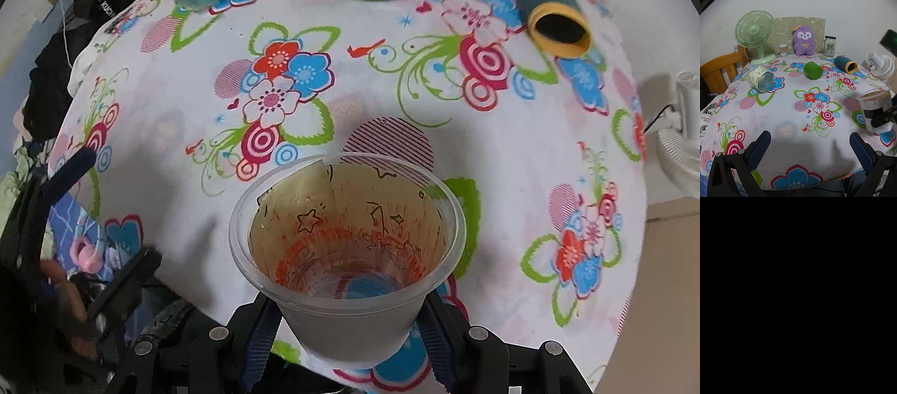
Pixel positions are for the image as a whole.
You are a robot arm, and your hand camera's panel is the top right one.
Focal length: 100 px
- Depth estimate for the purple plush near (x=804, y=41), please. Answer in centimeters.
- It's about 49.3 cm away.
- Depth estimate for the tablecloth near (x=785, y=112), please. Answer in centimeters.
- It's about 20.7 cm away.
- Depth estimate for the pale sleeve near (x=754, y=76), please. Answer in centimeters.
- It's about 22.3 cm away.
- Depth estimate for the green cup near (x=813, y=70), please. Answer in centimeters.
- It's about 28.4 cm away.
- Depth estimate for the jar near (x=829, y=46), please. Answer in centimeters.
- It's about 50.7 cm away.
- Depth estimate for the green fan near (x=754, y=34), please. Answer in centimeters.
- It's about 30.1 cm away.
